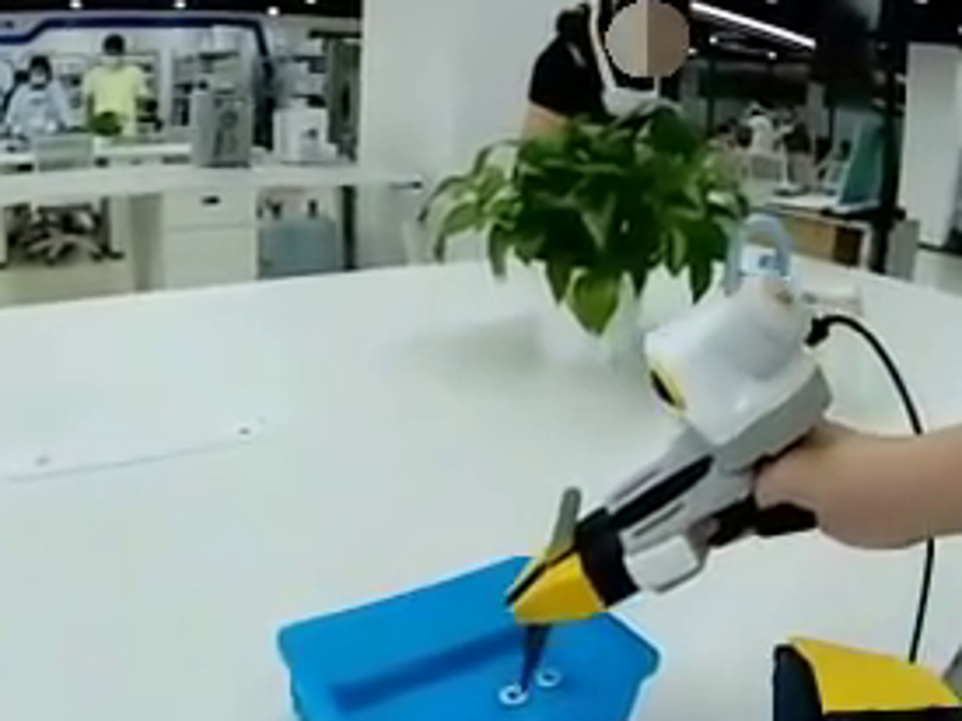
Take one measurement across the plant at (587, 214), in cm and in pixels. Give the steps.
Actual size ≈ 22.6 cm
Edges: (555, 129), (622, 306)
Size in pixels = √((622 − 555)² + (306 − 129)²) = 189 px
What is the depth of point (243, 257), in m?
2.89
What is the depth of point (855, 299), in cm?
74.0
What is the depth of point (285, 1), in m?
5.54
